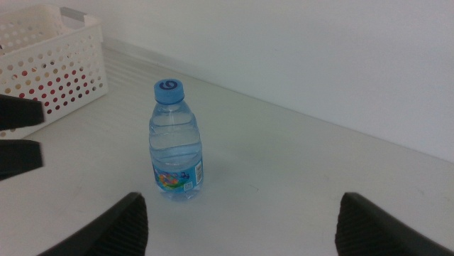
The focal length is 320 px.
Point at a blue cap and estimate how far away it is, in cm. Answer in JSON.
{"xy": [169, 93], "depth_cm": 33.7}
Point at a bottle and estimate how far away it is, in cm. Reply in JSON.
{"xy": [175, 143], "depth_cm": 36.7}
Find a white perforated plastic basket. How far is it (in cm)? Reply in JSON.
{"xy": [52, 72], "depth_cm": 52.1}
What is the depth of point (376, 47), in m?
0.48
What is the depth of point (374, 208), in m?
0.10
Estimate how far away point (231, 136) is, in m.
0.55
